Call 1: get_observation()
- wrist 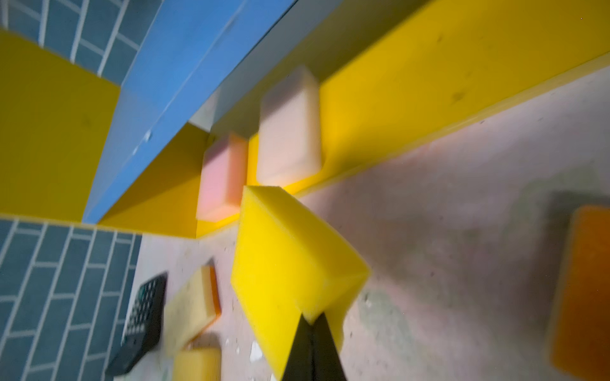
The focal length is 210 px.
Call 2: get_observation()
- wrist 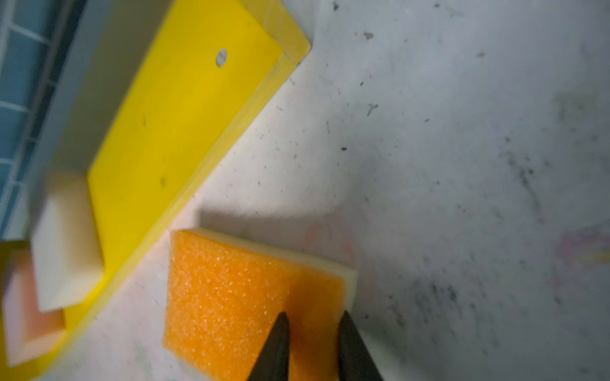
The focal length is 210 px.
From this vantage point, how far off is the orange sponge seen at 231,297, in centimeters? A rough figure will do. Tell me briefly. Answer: Somewhere near 10 cm.
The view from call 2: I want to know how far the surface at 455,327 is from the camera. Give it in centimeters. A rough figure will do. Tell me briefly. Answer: Its depth is about 8 cm.
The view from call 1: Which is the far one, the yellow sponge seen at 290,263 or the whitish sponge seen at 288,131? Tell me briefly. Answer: The whitish sponge, it's more distant.
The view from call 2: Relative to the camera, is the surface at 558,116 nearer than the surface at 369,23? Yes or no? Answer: Yes.
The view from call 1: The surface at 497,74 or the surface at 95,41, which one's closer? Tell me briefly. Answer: It's the surface at 497,74.
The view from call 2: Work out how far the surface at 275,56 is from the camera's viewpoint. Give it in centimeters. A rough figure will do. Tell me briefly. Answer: The depth is 11 cm.
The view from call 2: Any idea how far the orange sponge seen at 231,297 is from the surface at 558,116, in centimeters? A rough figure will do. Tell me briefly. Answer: That's roughly 14 cm.
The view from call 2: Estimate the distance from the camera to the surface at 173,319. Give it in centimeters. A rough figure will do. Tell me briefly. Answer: Estimated at 12 cm.
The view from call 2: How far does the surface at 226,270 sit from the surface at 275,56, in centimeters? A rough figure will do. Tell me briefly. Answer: About 10 cm, straight-line.
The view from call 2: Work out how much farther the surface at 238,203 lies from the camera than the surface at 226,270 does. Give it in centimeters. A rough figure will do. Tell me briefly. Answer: The surface at 238,203 is farther by 3 cm.
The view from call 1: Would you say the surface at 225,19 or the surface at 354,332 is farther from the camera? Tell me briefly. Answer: The surface at 354,332 is the farther one.
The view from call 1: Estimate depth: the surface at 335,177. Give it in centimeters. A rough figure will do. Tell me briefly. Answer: Estimated at 20 cm.
